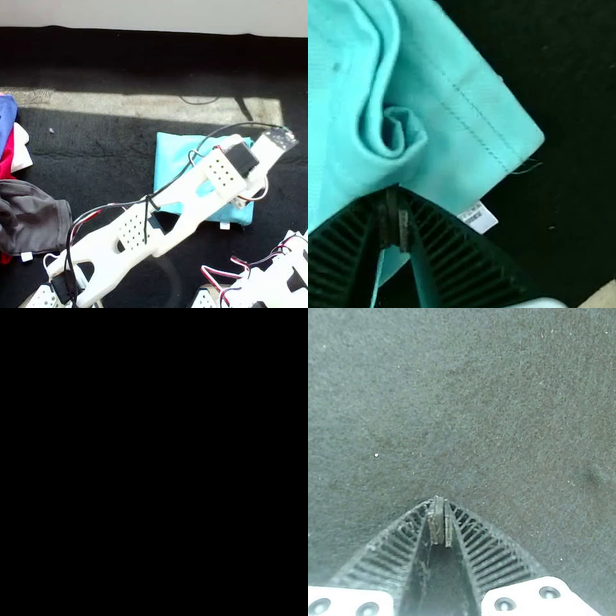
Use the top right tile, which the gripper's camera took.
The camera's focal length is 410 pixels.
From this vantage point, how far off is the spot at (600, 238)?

0.183 m

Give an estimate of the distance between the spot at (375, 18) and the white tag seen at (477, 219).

0.088 m

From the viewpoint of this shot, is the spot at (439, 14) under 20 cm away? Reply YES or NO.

YES

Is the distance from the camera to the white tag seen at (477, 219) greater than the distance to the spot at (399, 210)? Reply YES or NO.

YES

